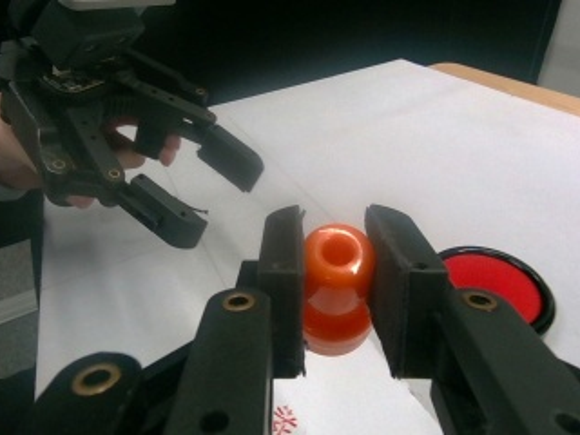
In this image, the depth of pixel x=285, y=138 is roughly 407 millimeters.
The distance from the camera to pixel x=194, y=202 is 330 millimeters.
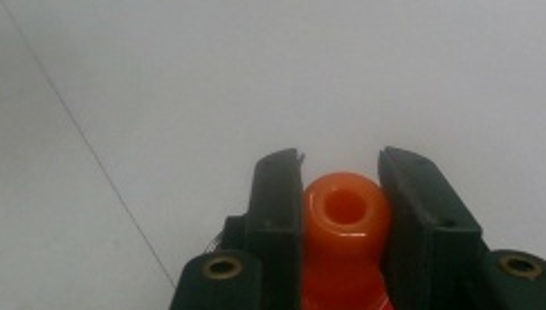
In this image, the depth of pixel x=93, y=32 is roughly 237 millimeters.
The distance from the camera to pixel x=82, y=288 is 144 millimeters.
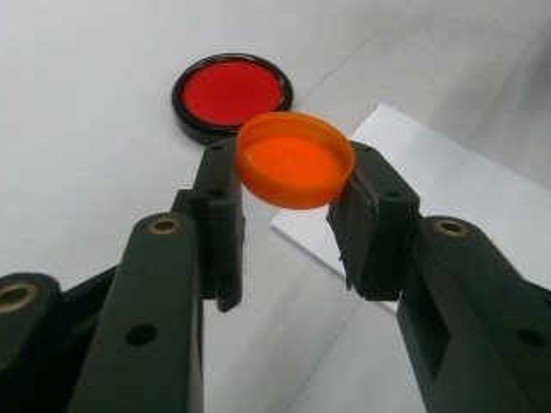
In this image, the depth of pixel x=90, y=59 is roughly 242 millimeters.
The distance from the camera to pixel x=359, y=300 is 161 millimeters.
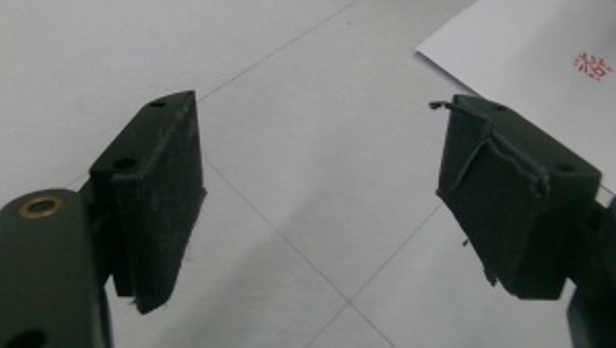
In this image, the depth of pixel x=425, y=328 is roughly 136 millimeters.
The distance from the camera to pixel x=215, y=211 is 148 millimeters.
